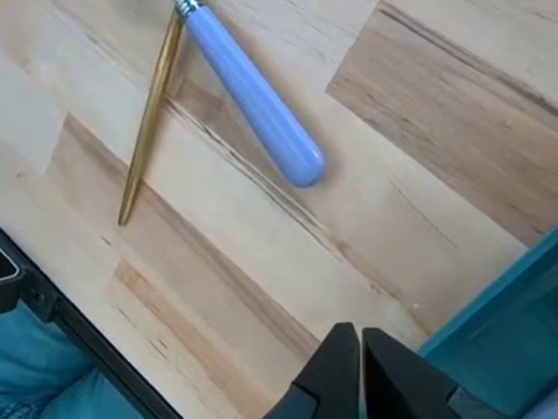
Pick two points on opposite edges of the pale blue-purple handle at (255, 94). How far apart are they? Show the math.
True size ~ 1.5 cm
Edge pixels: (239, 106), (269, 85)
Apparent size = sqrt((269 - 239)**2 + (106 - 85)**2) = 37 px
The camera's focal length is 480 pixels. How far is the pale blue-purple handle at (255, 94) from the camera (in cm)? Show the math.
Depth = focal length * true size / apparent size = 480 * 1.5 / 37 = 19.5 cm
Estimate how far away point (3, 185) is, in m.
0.280
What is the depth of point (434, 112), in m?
0.173
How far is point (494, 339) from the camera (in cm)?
17.1
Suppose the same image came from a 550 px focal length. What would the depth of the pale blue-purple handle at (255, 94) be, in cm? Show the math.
Depth = focal length * true size / apparent size = 550 * 1.5 / 37 = 22.3 cm
